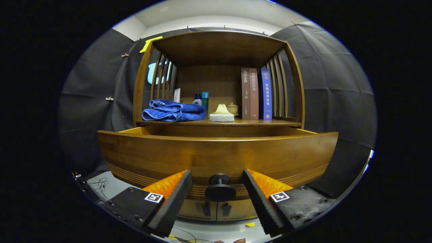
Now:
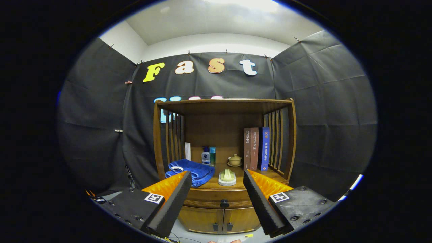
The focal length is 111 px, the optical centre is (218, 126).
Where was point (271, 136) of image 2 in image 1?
[271, 82]
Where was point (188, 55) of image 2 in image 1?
[187, 29]
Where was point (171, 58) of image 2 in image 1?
[169, 32]
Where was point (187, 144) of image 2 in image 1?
[176, 91]
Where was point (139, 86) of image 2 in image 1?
[135, 57]
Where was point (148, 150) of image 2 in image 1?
hidden
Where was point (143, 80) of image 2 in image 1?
[140, 51]
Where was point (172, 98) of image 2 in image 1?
hidden
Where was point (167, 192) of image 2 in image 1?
on the gripper
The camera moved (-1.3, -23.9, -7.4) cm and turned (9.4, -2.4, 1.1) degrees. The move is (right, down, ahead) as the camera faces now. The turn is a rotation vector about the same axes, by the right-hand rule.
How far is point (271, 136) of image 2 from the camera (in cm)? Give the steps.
Match in image 1: (271, 82)
Lens distortion: too large to triangulate
Depth: about 58.8 cm
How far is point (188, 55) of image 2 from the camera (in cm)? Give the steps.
Match in image 1: (187, 29)
Lens distortion: too large to triangulate
Depth: about 110.9 cm
